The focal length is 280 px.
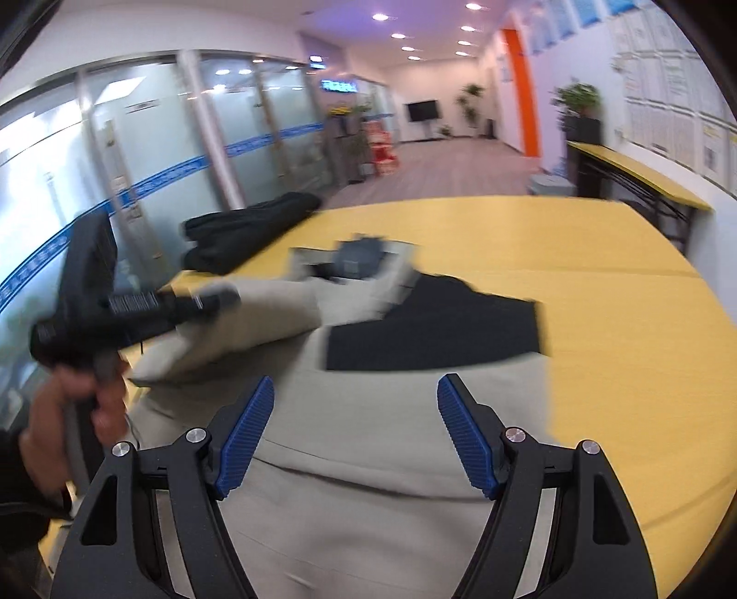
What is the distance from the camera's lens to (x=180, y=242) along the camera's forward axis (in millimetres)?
1816

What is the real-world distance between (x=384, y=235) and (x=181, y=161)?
2049 mm

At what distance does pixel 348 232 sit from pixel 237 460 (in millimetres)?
654

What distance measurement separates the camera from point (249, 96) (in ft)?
7.46

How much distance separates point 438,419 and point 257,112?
3249mm

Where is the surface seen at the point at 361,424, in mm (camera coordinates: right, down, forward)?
(6, 115, 251)

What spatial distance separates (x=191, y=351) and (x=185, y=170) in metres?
2.24

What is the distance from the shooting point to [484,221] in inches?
22.77

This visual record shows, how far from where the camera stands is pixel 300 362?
13.24 inches

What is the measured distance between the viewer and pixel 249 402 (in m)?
0.09

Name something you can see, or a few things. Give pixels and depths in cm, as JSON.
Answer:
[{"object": "rumpled black garment", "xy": [244, 231], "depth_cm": 68.5}, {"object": "jacket", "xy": [369, 443], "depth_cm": 23.2}]

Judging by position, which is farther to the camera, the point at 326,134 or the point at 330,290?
the point at 326,134

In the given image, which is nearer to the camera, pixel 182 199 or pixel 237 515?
pixel 237 515

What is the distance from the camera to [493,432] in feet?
0.24

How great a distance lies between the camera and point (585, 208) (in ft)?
1.82

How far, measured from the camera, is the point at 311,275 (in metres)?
0.47

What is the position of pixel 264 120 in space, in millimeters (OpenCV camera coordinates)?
(-991, -1967, 2516)

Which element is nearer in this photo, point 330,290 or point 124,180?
point 330,290
